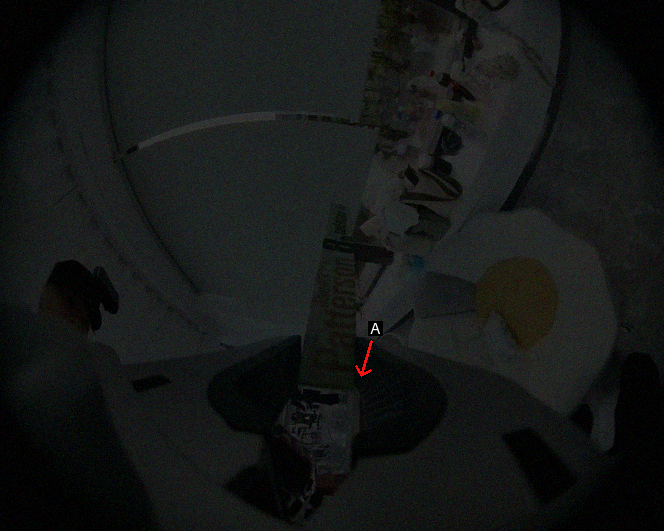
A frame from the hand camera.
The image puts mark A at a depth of 9 cm.
